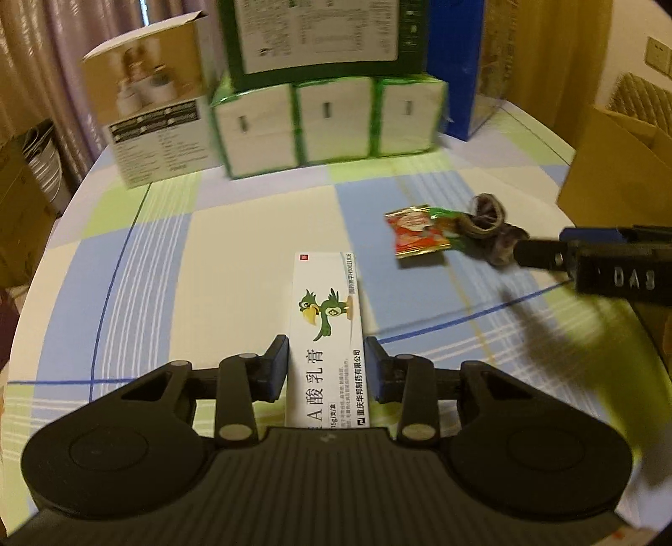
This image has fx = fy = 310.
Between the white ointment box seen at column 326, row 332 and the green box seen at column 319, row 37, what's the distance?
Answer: 25.9 cm
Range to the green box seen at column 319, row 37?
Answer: 23.5 cm
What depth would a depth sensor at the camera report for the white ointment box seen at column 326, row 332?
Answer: 14.6 cm
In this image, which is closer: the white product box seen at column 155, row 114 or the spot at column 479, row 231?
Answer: the spot at column 479, row 231
